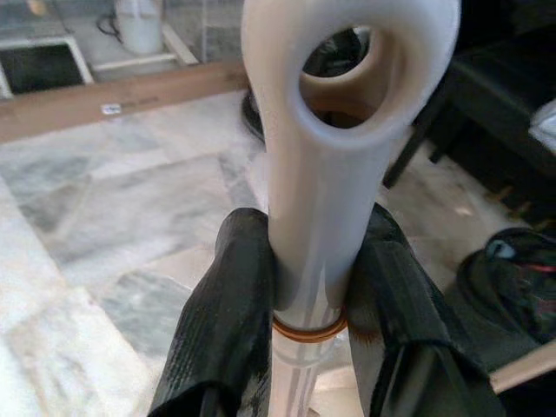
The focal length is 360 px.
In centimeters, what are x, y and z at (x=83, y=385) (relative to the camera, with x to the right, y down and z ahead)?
(-40.3, 36.4, 72.1)

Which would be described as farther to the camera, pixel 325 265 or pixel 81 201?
pixel 81 201

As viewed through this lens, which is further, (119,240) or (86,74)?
(86,74)

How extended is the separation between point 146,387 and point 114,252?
338mm

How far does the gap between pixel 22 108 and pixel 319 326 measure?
1214 mm

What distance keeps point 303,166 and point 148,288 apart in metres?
0.88

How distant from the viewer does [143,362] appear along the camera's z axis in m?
0.76

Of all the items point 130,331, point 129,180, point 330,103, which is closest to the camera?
point 330,103

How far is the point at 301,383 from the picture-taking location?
0.12 m

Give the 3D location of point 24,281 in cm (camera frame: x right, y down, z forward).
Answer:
(-59.5, 17.2, 82.1)

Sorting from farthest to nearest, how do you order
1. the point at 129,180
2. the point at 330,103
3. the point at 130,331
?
1. the point at 129,180
2. the point at 130,331
3. the point at 330,103

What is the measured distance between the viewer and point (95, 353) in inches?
29.87

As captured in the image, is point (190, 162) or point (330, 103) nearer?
point (330, 103)

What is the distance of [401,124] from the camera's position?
0.199ft

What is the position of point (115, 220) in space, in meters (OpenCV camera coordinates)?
(-0.441, 0.035, 0.945)

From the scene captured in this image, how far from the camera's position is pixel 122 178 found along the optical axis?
1.02 meters

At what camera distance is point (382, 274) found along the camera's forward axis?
2.70 inches

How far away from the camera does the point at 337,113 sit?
2.63 inches

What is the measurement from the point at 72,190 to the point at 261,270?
107.2 cm

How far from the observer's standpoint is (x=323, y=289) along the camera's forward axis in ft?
0.27

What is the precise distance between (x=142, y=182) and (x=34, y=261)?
1.083 feet

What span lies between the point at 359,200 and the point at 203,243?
915 mm

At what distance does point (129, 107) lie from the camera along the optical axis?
1.16 m
